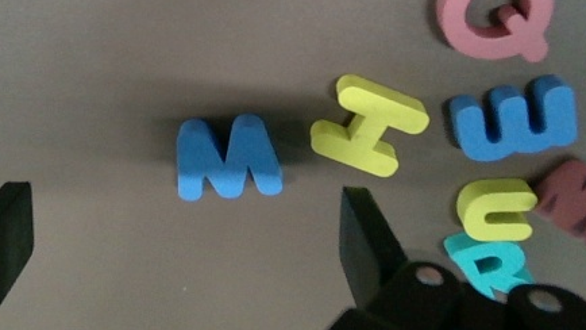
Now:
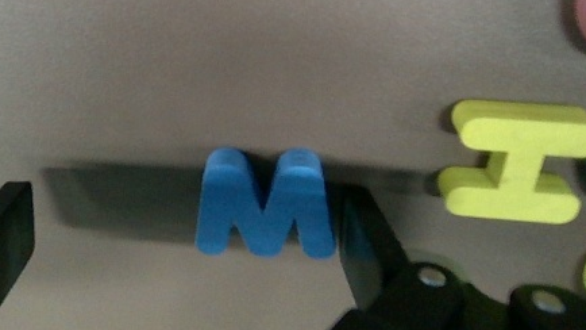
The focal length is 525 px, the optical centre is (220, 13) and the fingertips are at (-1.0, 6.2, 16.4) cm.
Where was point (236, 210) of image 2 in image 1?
[205, 162]
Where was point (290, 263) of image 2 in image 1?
[248, 199]
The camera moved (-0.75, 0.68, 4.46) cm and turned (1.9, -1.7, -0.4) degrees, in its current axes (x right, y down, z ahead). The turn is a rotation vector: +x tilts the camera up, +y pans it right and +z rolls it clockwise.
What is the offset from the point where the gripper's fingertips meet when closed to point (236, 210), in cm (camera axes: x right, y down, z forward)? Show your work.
Same point in image 1: (205, 162)
Lens distortion: small
Corrected for the turn = (205, 162) rotated by (-1.9, 1.7, 0.4) degrees = (219, 181)
Parallax in y = 181 - 210 = -29 px
Pixels from centre = 181 - 13 = 168 px
Depth = (focal length * move down - pixels from centre * move ahead) / parallax = (525 * 0.68 - 168 * 4.46) / (-29) = (357 - 749.28) / (-29) = -392.28 / (-29) = 13.5 cm
Right of the camera = (x - centre x) * depth / focal length = (236 - 220) * 13.5 / 525 = 0.4 cm
Down from the camera = (y - centre y) * depth / focal length = (210 - 13) * 13.5 / 525 = 5.1 cm
From the fingertips = (right, down, depth) - fingertips = (0.4, 5.1, 13.5) - (-1.0, 6.2, 16.4) = (1.4, -1.1, -2.9) cm
Would the fingertips close on that exact spot? maybe
